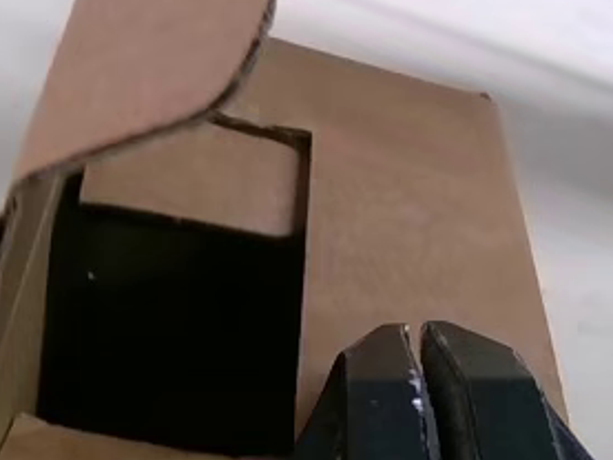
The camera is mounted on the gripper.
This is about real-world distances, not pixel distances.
- direct distance the point at column 56, row 259–the point at column 326, row 262: 1.4 in.
- distant one of the point at column 326, row 262, the point at column 406, row 89: The point at column 406, row 89.
- depth to the point at column 377, row 16: 12.4 in.
- the point at column 399, row 228/the point at column 445, row 23 closer to camera: The point at column 399, row 228.
- the point at column 587, row 47 or the point at column 56, row 259 farther away: The point at column 587, row 47.
